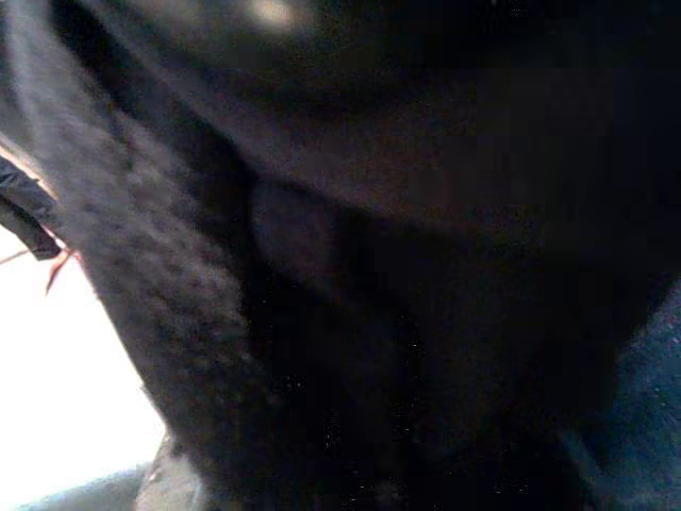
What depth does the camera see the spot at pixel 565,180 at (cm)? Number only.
6
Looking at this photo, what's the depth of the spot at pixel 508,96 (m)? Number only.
0.06
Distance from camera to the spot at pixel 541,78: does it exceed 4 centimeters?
yes
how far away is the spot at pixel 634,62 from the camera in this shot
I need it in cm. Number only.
5
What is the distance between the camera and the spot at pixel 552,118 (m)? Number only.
0.06
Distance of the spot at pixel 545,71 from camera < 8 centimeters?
yes
